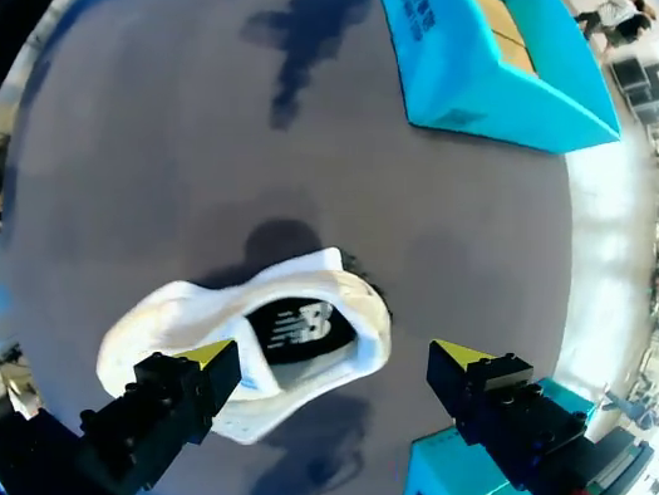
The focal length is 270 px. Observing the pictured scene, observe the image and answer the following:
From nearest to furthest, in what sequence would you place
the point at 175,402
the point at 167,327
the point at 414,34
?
the point at 175,402 < the point at 167,327 < the point at 414,34

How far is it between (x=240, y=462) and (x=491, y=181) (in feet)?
1.593

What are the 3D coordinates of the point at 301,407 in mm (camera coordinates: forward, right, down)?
(255, -32, 178)

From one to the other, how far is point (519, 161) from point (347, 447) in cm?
44.8

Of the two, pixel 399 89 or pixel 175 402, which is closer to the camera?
pixel 175 402

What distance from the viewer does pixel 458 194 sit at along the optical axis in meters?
0.269

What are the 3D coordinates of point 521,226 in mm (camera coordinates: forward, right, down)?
(290, 260, -28)

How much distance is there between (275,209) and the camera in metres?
0.239

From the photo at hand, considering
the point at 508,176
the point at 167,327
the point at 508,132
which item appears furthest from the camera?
the point at 508,176

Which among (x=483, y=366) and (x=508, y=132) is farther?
(x=508, y=132)

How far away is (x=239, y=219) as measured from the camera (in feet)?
0.767

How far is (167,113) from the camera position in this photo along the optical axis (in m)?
0.213

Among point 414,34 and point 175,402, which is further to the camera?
point 414,34

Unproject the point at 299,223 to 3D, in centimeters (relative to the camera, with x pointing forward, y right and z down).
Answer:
(24.3, -2.8, -2.3)

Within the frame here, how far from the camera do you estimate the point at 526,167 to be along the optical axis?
28.7 centimetres

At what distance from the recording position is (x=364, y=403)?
0.876ft

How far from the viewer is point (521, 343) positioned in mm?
306

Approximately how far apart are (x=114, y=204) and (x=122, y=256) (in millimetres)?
57

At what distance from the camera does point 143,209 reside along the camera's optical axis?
0.216m

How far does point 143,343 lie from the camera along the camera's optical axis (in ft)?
0.539

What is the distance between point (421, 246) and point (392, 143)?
0.366 feet

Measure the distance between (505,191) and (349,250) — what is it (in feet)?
0.728

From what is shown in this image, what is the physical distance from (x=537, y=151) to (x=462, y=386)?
39.7 centimetres
